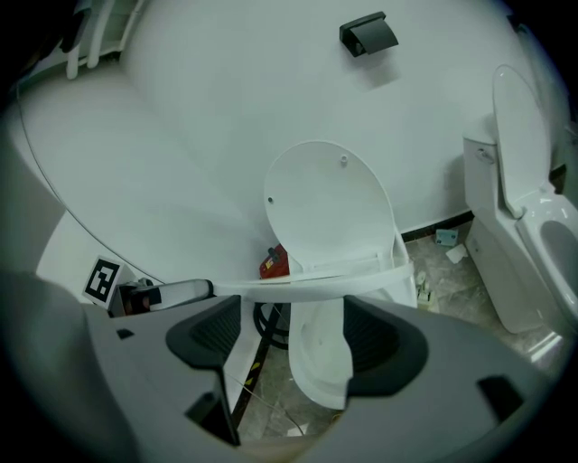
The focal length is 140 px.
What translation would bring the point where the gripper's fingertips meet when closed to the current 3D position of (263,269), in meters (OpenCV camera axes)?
(-0.136, 0.174, 0.661)

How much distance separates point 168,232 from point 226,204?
1.438ft

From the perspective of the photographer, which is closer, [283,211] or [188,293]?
[188,293]

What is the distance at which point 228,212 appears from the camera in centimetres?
92.5

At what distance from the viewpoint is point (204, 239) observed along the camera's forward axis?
0.73 metres

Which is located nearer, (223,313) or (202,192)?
(223,313)

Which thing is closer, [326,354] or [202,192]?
[326,354]

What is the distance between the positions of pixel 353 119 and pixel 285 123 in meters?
0.29

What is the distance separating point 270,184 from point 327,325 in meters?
0.52

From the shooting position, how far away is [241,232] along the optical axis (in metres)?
0.96

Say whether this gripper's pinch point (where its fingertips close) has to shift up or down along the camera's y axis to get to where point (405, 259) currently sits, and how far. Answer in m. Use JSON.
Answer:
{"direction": "down", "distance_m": 0.027}

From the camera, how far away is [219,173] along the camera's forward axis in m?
0.80

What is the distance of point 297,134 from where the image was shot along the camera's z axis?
539 mm

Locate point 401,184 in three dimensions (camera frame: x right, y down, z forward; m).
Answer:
(0.552, -0.224, 0.531)

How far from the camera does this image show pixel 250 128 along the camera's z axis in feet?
1.87

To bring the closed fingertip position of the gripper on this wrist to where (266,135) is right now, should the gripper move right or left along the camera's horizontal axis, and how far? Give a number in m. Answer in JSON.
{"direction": "left", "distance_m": 0.094}

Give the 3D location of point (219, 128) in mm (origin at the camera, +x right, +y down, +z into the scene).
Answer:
(-369, -550, 595)

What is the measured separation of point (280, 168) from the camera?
367mm

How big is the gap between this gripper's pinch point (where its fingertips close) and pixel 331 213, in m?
0.32

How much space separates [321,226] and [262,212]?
0.59 metres

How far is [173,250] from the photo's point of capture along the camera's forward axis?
22.82 inches

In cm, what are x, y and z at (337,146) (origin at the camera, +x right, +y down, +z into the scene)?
(11.4, -19.1, 27.5)

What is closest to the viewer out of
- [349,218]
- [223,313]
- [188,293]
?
[223,313]

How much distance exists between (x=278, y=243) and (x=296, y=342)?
77.9 centimetres

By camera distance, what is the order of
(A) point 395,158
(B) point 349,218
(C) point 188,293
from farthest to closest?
(A) point 395,158
(B) point 349,218
(C) point 188,293

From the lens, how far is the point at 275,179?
39.1 centimetres

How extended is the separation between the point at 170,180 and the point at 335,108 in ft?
3.07
